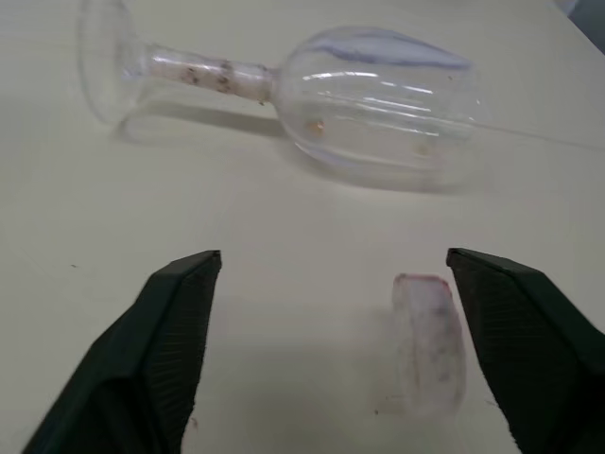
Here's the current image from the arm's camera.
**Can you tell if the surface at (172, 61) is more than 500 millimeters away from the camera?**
Nope

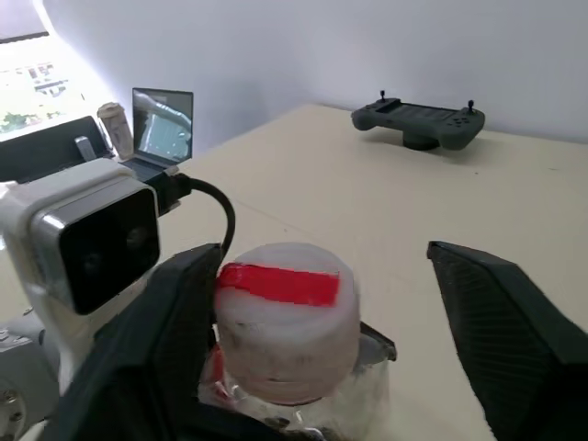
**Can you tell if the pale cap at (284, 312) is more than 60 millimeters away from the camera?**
Yep

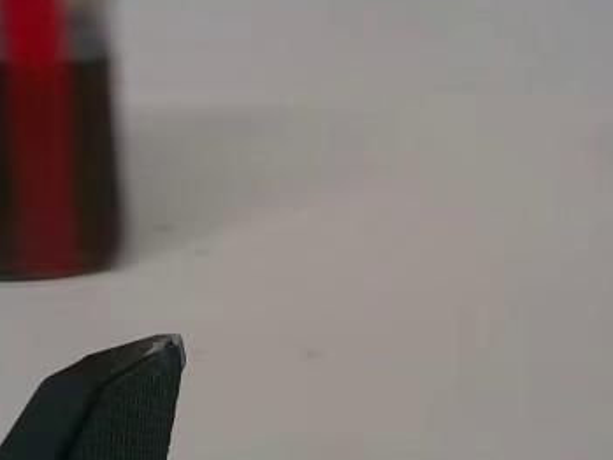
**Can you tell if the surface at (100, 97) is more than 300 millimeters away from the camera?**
Nope

